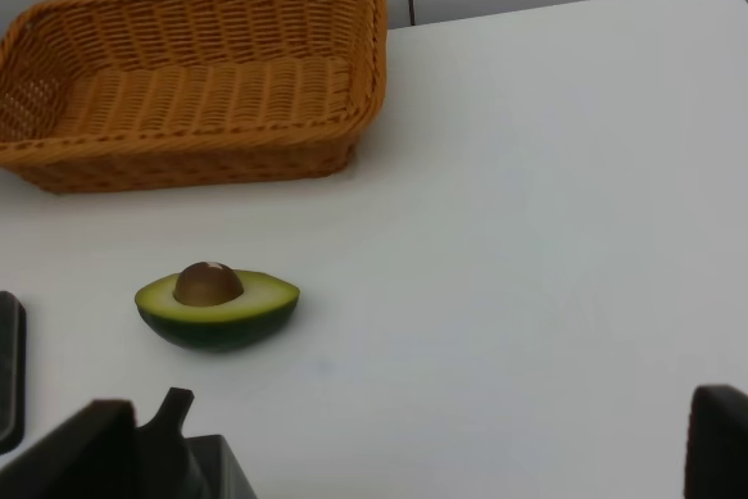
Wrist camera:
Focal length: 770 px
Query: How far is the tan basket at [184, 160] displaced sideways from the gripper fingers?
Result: Roughly 13.8 centimetres to the left.
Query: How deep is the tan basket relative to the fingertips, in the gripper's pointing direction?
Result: Looks like 40.1 centimetres.
